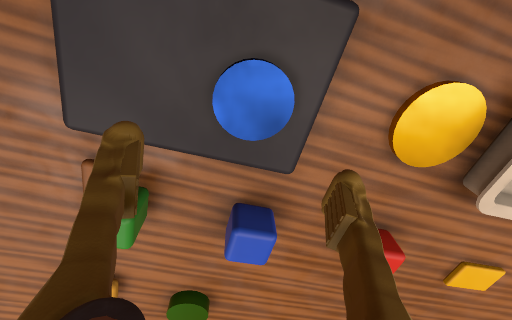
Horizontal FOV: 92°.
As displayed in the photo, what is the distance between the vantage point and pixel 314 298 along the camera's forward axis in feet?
1.443

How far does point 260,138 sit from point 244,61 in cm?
6.6

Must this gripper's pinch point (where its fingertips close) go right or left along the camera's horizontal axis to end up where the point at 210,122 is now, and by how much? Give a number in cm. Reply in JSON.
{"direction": "left", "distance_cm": 3.3}

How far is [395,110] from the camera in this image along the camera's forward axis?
0.269 meters

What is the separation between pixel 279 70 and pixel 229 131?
65mm

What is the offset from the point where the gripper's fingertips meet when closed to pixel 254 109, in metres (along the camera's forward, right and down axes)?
(0.071, 0.006, -0.047)

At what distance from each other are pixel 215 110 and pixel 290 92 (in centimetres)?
6.4

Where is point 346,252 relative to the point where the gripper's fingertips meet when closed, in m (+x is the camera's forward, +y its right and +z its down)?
(-0.033, 0.045, 0.034)

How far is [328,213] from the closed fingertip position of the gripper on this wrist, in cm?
5.2

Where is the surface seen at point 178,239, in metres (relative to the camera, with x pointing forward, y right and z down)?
(0.348, -0.110, 0.113)

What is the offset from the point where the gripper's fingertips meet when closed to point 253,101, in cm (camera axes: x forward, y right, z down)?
(6.7, 0.6, -5.3)

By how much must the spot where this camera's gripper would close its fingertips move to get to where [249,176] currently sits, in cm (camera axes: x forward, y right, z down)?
(16.6, 0.0, 1.5)

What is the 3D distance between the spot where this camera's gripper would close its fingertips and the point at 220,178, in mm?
170

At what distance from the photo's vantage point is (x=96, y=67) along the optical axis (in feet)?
0.632

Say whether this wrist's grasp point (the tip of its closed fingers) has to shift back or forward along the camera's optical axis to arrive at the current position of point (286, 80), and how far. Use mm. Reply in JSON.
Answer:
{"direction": "forward", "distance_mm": 60}

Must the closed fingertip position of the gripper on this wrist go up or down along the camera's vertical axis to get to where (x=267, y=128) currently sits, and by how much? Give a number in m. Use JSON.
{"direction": "up", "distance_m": 0.032}

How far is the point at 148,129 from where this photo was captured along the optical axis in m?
0.221

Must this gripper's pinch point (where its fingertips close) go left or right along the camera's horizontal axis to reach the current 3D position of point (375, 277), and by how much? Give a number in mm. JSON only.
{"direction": "right", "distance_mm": 47}

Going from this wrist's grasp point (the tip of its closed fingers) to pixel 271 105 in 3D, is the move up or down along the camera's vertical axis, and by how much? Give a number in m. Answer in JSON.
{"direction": "up", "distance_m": 0.050}

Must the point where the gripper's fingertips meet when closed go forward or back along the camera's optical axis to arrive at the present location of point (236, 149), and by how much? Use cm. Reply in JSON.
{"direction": "forward", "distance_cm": 10.0}
